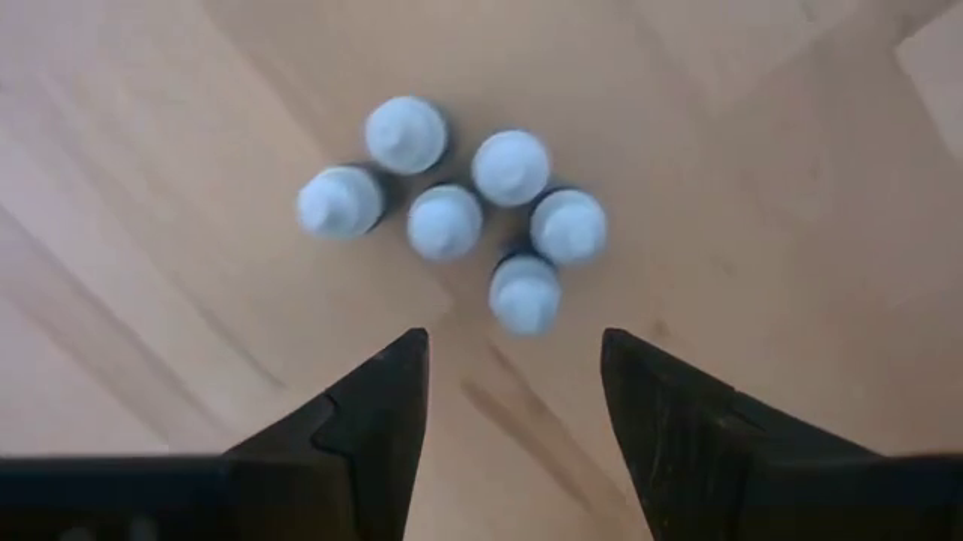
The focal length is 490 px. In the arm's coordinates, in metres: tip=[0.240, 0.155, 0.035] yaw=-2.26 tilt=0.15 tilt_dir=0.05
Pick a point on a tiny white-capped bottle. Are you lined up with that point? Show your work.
Tiny white-capped bottle: pixel (513, 160)
Where the gripper would land: (529, 342)
Error right in the image: about -0.004 m
Error up in the image: about 0.042 m
Image right, in the arm's axes = (cos(yaw), sin(yaw)) = (cos(-2.26), sin(-2.26)) = (-0.636, -0.772)
Image up, in the arm's axes = (-sin(yaw), cos(yaw)) = (0.772, -0.636)
Move = error right * image right + error up * image up = -0.004 * (-0.636, -0.772) + 0.042 * (0.772, -0.636) = (0.035, -0.024) m
Goal = tip + move = (0.240, 0.155) + (0.035, -0.024) = (0.275, 0.131) m
Length of the move = sqrt(0.035^2 + (-0.024)^2) = 0.042 m
Lined up (within 0.02 m)? 0.042 >= 0.02, so no
